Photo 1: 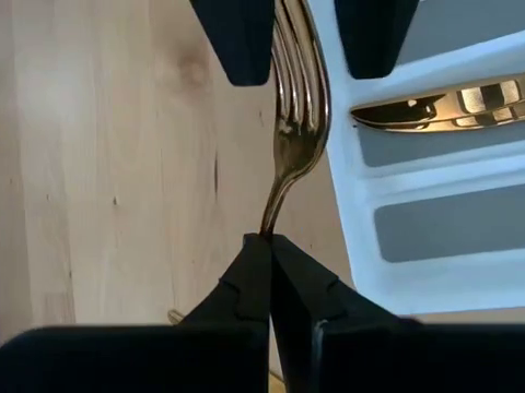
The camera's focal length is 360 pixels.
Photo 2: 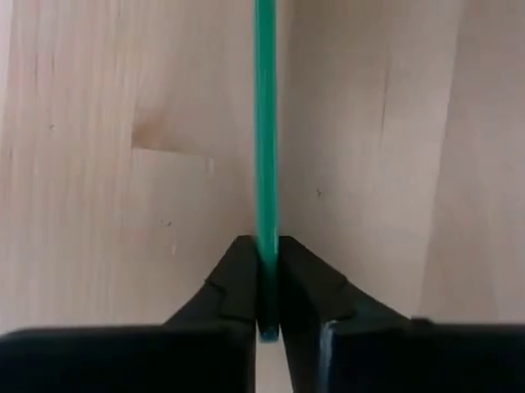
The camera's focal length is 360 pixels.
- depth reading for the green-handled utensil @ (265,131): 9.3 centimetres
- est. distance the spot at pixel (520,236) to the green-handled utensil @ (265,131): 7.0 centimetres
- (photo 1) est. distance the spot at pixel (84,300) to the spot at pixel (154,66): 19.7 centimetres
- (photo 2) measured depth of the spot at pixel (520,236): 9.5 centimetres
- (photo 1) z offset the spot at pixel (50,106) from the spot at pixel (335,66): 7.5 centimetres
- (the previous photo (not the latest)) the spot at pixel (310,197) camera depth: 23.8 centimetres
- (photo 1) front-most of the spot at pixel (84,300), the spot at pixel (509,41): the spot at pixel (509,41)
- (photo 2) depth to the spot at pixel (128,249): 10.2 centimetres
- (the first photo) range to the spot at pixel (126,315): 27.0 centimetres
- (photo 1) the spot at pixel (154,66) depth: 26.8 centimetres
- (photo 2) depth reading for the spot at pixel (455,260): 9.8 centimetres
